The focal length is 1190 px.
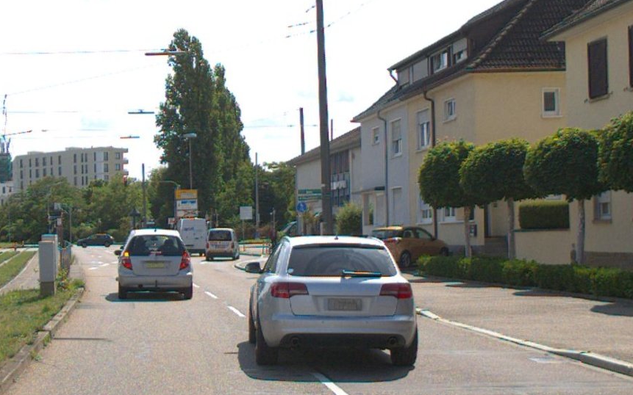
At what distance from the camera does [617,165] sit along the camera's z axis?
23.7 meters

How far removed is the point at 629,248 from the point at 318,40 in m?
21.8

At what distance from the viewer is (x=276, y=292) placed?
12.9 m

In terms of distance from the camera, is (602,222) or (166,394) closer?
(166,394)

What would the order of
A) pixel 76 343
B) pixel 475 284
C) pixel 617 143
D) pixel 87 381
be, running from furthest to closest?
pixel 475 284 → pixel 617 143 → pixel 76 343 → pixel 87 381

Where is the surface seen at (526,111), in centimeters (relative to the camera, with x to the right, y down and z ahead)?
(744, -294, 4378)

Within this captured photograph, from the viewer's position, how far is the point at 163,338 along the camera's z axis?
55.6 ft

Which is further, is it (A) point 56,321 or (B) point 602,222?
(B) point 602,222

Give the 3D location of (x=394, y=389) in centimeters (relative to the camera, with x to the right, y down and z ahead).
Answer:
(77, 183, 1199)

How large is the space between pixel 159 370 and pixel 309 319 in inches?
68.6

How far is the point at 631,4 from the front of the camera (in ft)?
100

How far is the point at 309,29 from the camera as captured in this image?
1975 inches

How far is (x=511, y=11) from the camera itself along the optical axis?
155 feet

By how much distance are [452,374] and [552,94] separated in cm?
3235

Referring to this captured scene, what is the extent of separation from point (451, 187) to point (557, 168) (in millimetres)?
8418

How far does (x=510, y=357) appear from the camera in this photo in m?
14.6

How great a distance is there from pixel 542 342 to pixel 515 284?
1177cm

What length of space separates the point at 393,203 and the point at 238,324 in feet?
117

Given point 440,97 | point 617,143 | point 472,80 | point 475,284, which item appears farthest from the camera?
point 440,97

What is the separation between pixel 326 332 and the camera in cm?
1261

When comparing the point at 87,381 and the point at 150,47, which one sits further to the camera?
the point at 150,47

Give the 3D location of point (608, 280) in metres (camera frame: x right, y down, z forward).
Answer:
(5.71, 1.57, 24.12)

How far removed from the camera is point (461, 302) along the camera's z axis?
917 inches
